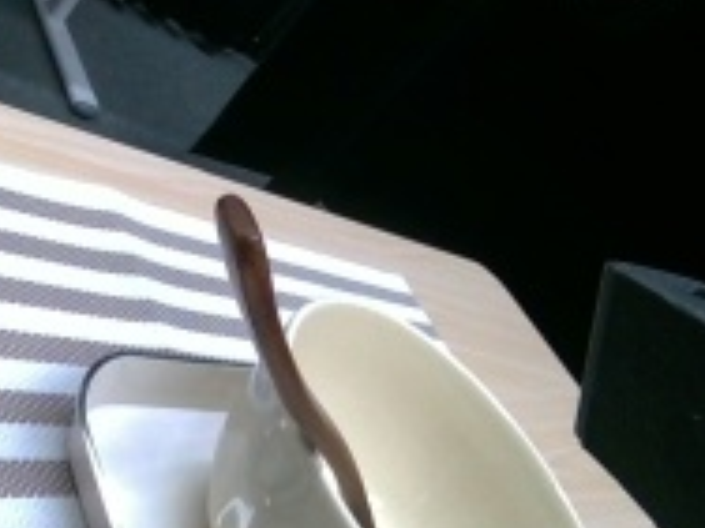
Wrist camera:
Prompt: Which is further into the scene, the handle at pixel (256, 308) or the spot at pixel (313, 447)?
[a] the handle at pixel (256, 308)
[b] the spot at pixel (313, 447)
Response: b

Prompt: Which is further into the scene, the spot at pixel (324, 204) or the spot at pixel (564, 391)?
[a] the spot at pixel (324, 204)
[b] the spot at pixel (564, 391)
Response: a

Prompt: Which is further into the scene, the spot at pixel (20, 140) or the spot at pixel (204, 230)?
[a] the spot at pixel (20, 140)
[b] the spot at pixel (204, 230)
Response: b

